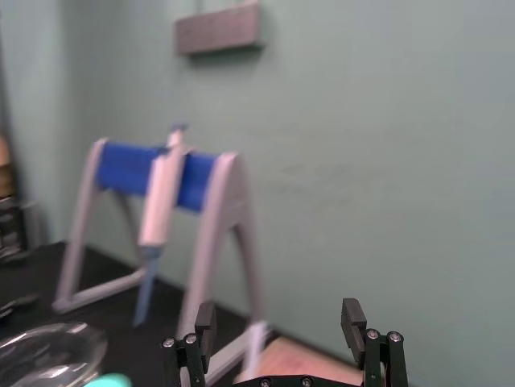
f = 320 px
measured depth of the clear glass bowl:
0.28 metres
